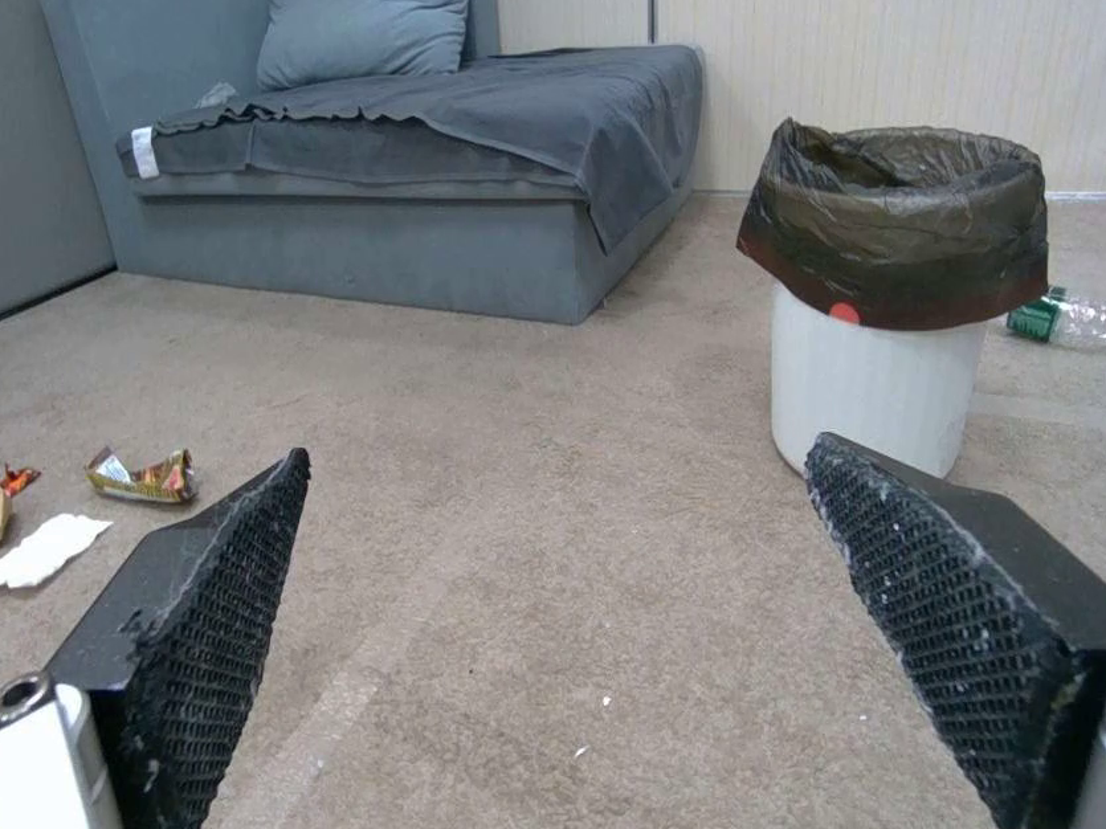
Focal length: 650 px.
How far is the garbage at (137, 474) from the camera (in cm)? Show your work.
Physical size ≈ 14.1 cm
Edges: (87, 473), (193, 476)
Size in the image = √((193 − 87)² + (476 − 473)²) = 106 px
Depth = focal length × physical size ÷ size in the image = 650 × 14.1 ÷ 106 = 86.5 cm
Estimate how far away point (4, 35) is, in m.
1.463
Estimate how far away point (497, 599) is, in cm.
66.3
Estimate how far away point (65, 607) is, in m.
0.676
